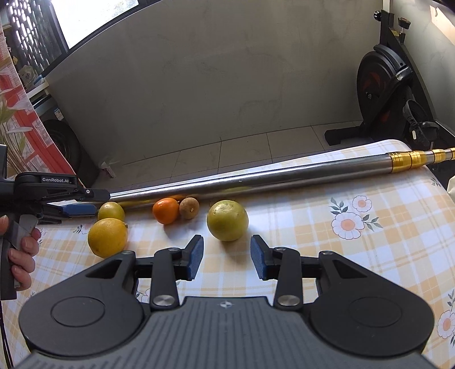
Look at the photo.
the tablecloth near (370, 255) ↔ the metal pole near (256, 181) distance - 17.0 centimeters
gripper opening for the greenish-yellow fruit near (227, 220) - 4.7 centimeters
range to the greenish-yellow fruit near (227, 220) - 22.5 centimeters
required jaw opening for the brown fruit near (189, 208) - 2.7 centimeters
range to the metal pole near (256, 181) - 27.9 centimeters
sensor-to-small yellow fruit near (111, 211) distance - 29.1 centimeters
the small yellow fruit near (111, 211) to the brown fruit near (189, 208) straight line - 12.8 centimeters
